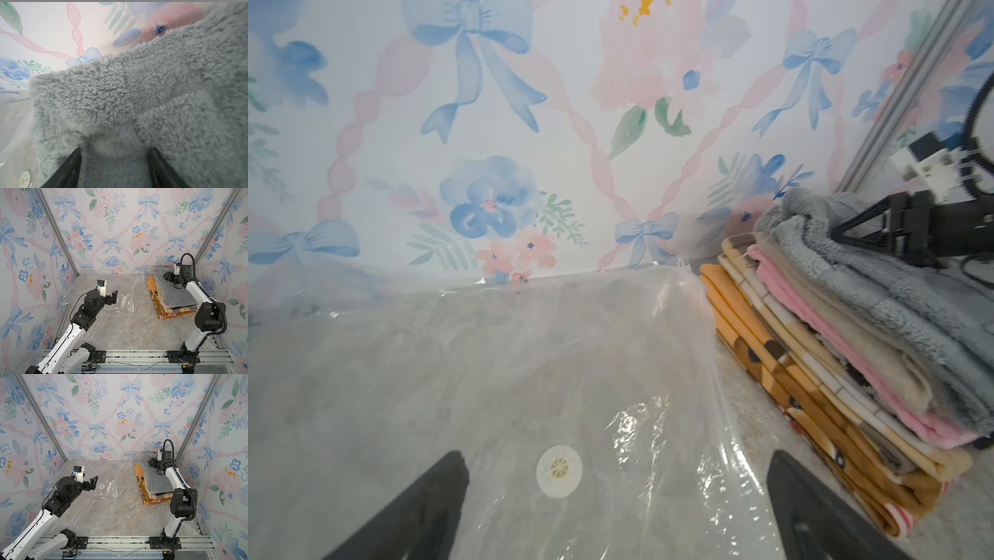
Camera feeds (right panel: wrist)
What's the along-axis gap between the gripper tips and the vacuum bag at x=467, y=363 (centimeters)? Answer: 29.8 cm
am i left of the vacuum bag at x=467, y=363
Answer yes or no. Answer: no
